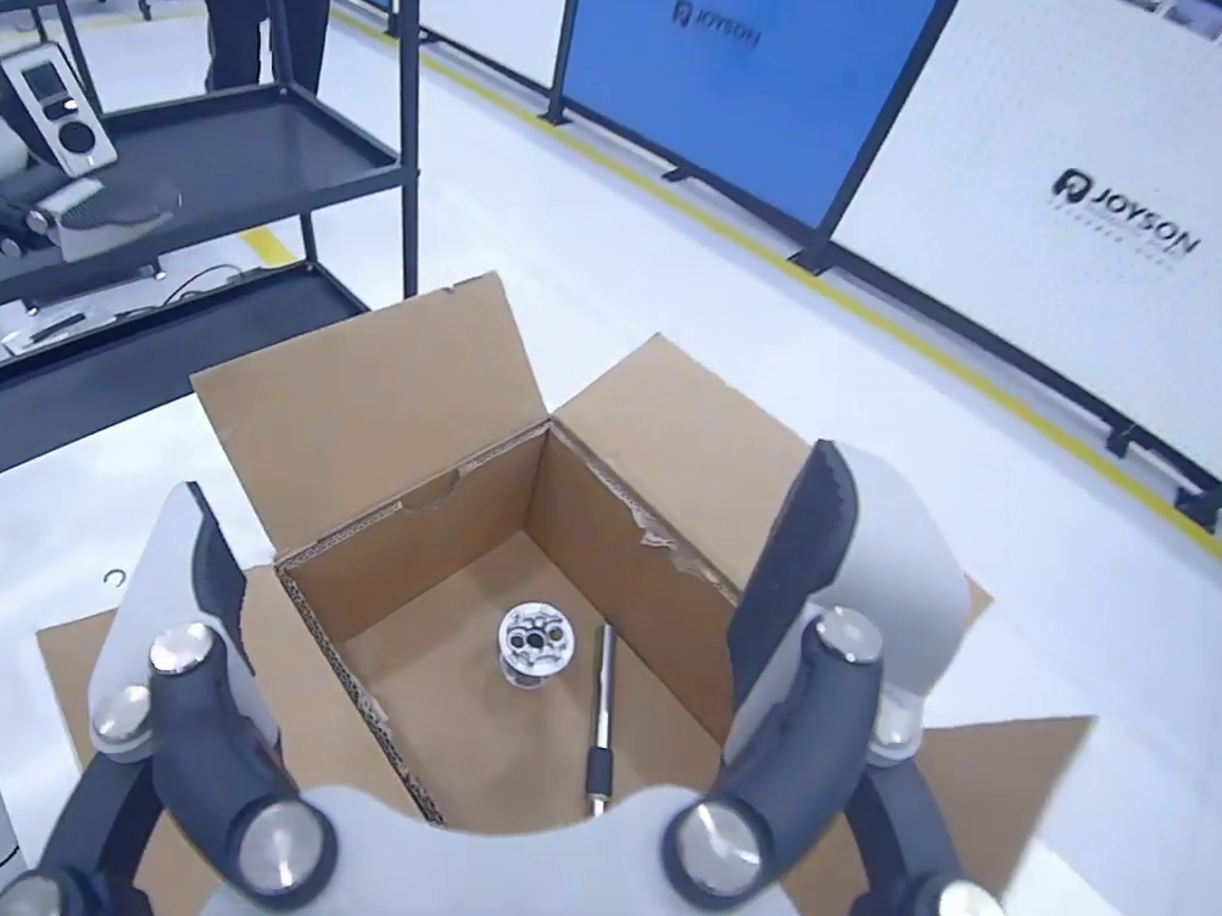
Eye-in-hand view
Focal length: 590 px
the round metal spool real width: 5.8 centimeters.
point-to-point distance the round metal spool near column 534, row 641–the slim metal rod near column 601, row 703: 7.8 centimeters.
